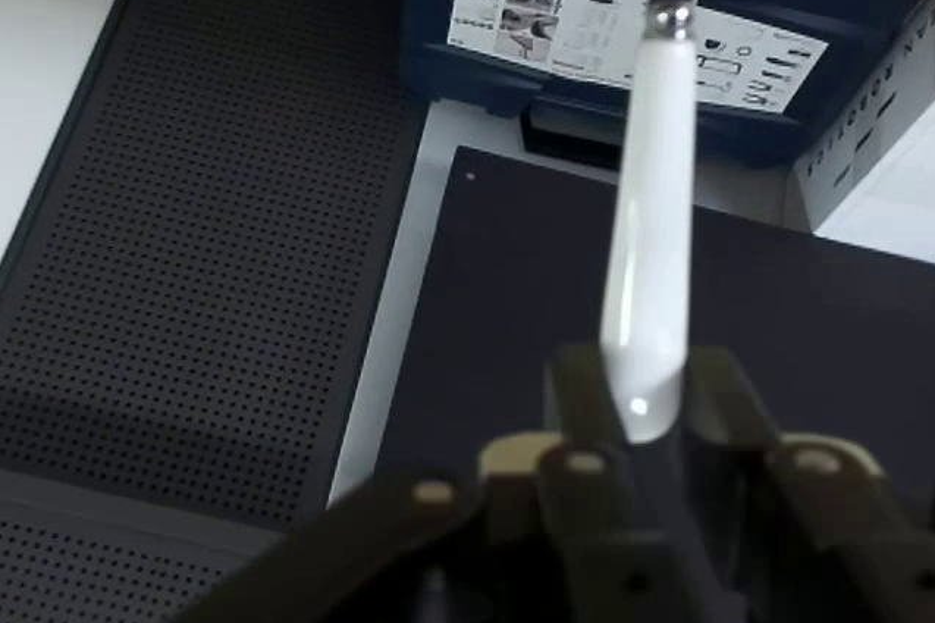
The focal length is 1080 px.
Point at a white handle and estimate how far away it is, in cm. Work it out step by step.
Pixel: (645, 291)
Opposite edges: (638, 443), (659, 38)
Size in the image = √((659 - 638)² + (443 - 38)²) = 406 px
Actual size ≈ 5.9 cm
Depth = focal length × actual size / size in the image = 1080 × 5.9 / 406 = 15.7 cm
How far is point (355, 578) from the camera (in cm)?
10.4
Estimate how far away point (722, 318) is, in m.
0.903
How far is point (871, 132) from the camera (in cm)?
85.2
